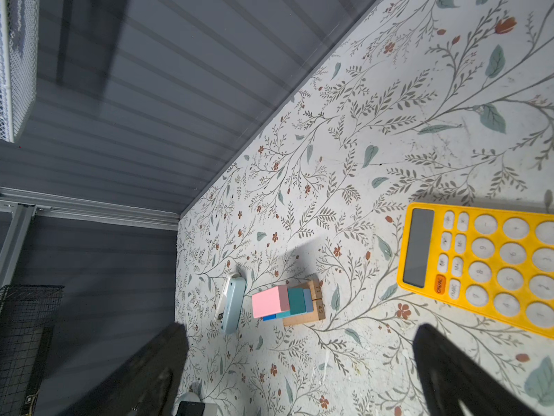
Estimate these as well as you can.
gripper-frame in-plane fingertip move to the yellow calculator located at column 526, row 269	Right 18.0 cm, then down 3.9 cm.
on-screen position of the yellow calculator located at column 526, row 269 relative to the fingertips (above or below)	Above.
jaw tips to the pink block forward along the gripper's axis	15.4 cm.
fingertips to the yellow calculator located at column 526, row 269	20.0 cm.
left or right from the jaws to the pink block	Left.
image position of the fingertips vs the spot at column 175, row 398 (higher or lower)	Higher.
